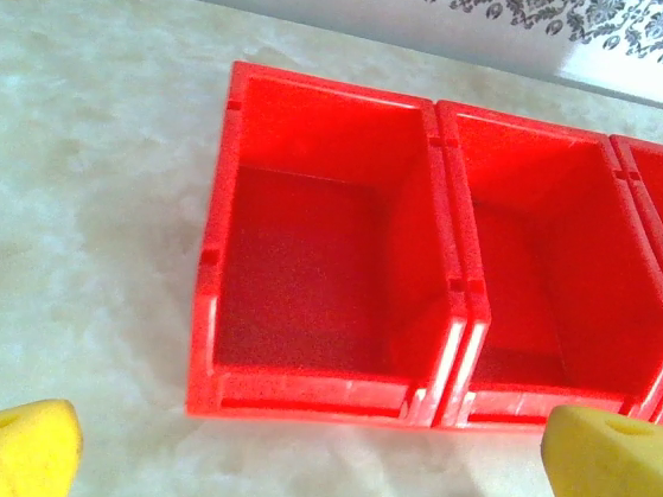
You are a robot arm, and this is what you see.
**Which is further into the scene, point (433,242) or point (378,121)?**
point (378,121)

**point (292,31) vs point (378,393), which is further away**
point (292,31)

**distance from camera to point (620,395)? Answer in inches. Round it. Digits only.**
10

**Does the gap between the lens and point (155,383) exceed 5.7 inches?**
yes

**Checking: how far is point (577,432) from my camera right now? Answer in inches. Round it. Digits only.**
3

**So how far is point (433,242) from point (577,432)? Answer in inches. Round it. Digits only.**
6

